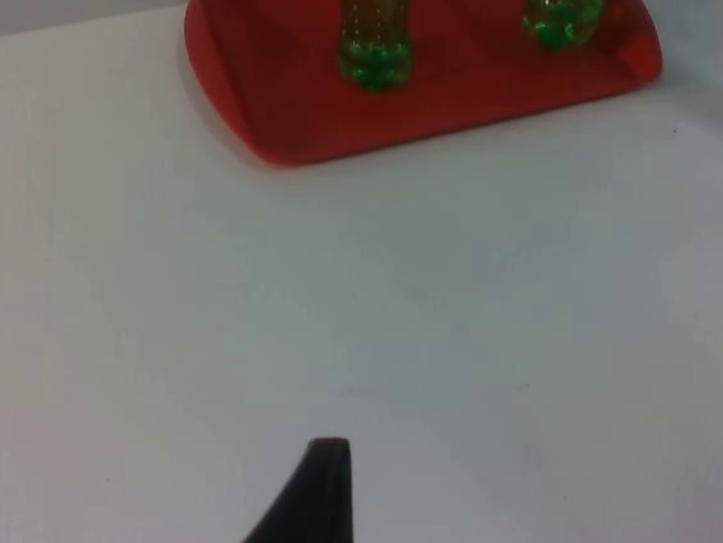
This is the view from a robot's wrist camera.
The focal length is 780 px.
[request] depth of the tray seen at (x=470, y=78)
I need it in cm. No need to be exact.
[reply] That's 65 centimetres.
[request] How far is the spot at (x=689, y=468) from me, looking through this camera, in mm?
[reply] Approximately 428 millimetres.
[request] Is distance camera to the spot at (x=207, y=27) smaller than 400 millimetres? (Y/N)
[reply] N
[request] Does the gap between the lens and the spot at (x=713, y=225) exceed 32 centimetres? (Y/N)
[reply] Y
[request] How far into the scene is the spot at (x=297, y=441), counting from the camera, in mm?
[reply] Its depth is about 438 millimetres.
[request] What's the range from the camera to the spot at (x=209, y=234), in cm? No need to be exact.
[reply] Roughly 54 centimetres from the viewpoint.
